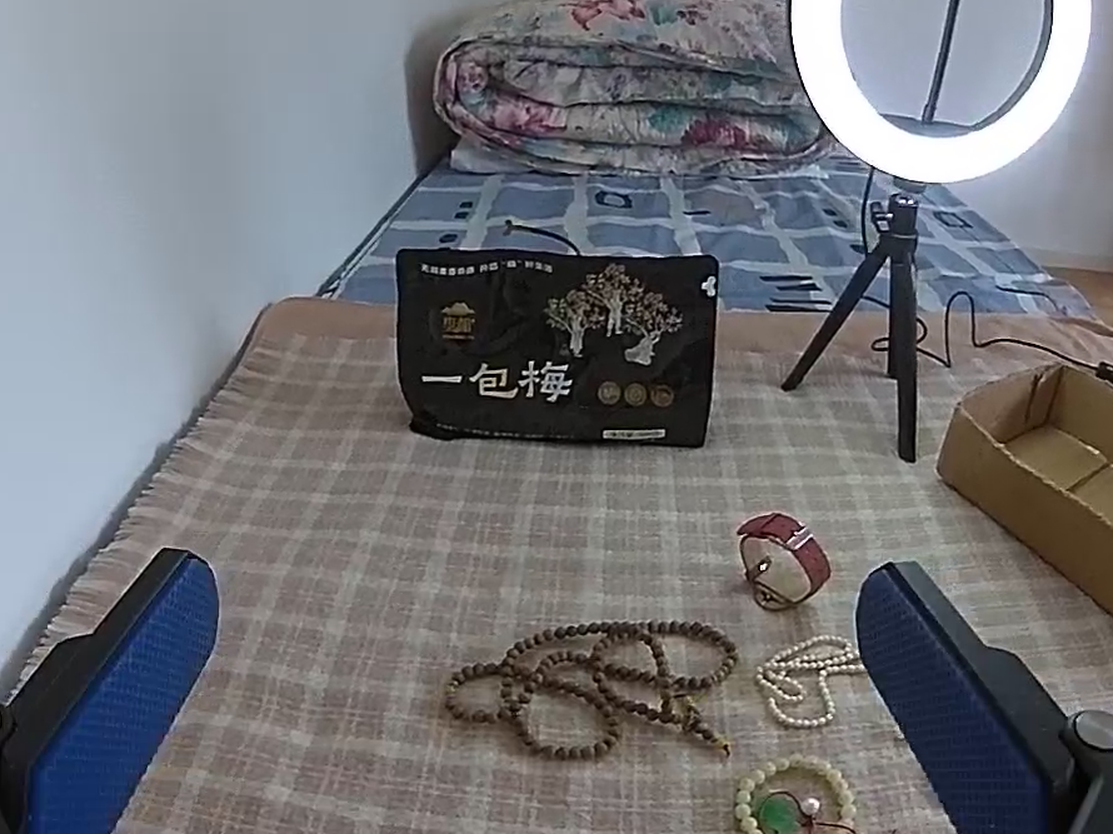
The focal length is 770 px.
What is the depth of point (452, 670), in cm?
39.8
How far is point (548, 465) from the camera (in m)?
0.569
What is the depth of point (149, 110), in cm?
53.6
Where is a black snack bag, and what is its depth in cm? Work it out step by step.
Position in the image: (558, 365)
Opposite edges: (396, 341), (714, 353)
Size in the image = √((714 − 396)² + (353 − 341)²) = 318 px
Real size ≈ 23.9 cm
Depth = focal length × real size ÷ size in the image = 770 × 23.9 ÷ 318 = 57.9 cm
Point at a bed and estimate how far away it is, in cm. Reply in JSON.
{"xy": [303, 803], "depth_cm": 31.6}
